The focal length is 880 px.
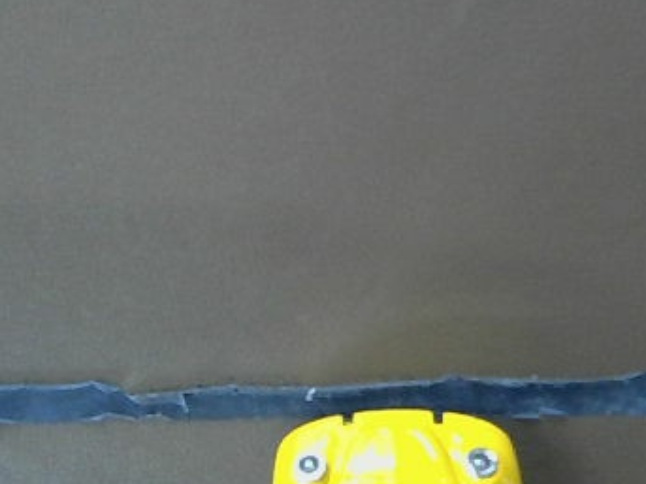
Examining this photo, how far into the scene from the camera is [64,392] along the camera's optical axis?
0.613 ft

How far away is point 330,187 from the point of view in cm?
16.8

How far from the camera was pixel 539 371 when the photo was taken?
0.582ft

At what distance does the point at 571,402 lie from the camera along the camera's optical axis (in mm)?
179

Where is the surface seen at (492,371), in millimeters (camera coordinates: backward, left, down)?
(-178, -34, 26)

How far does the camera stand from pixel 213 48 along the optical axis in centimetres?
16.0

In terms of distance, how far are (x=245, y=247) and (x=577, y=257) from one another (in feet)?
0.211

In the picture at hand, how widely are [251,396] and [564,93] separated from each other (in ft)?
0.286

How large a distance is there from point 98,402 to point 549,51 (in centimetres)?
11.5

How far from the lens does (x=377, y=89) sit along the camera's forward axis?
161 mm

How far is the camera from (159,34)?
160 millimetres

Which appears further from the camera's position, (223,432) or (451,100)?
(223,432)

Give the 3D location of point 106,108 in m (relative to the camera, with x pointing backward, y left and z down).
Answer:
(-0.166, 0.041, -0.025)

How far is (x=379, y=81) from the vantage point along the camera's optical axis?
0.160 metres

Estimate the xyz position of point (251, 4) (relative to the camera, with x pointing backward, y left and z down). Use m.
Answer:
(-0.157, 0.013, -0.043)

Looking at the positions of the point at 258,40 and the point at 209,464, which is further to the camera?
the point at 209,464

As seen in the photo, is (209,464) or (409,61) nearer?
(409,61)

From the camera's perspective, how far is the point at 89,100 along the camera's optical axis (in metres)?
0.165

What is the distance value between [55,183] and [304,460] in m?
0.072

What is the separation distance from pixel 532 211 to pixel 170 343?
0.253 feet
